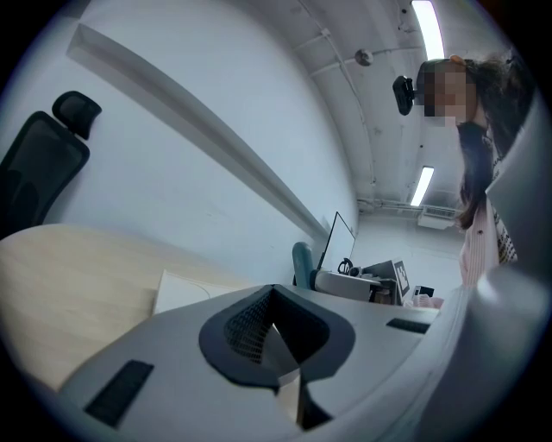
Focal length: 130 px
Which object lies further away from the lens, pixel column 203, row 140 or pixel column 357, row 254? Pixel column 357, row 254.
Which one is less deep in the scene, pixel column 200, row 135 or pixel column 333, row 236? Pixel column 200, row 135.
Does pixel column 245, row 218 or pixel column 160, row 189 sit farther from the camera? Pixel column 245, row 218.
